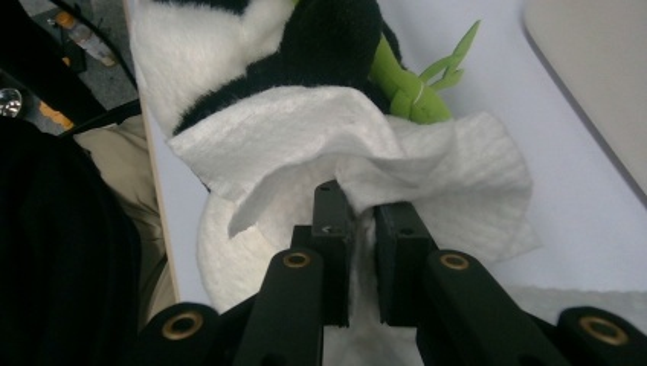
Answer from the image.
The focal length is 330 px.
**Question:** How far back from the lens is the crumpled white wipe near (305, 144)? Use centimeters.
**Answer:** 7.7 cm from the camera.

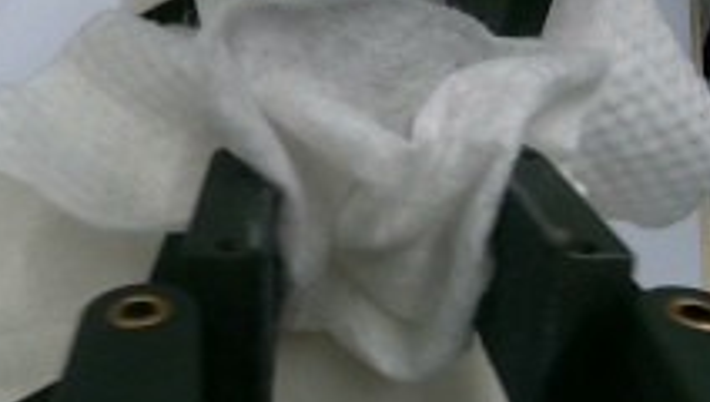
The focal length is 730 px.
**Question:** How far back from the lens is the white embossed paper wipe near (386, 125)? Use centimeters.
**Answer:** 9.4 cm from the camera.

